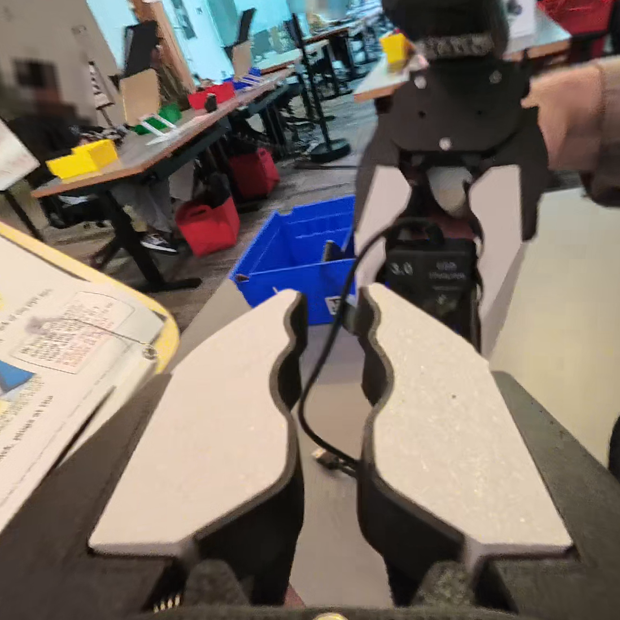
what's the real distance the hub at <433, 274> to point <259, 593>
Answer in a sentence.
A string stretched from the hub at <433, 274> to point <259, 593> would measure 0.269 m.
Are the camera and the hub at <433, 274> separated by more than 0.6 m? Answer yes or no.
No.
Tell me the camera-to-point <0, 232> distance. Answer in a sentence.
Relative to the camera, point <0, 232> sits at a depth of 0.410 m.
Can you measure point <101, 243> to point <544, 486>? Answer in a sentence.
The estimated distance from point <544, 486> to point <101, 243> is 4.392 m.
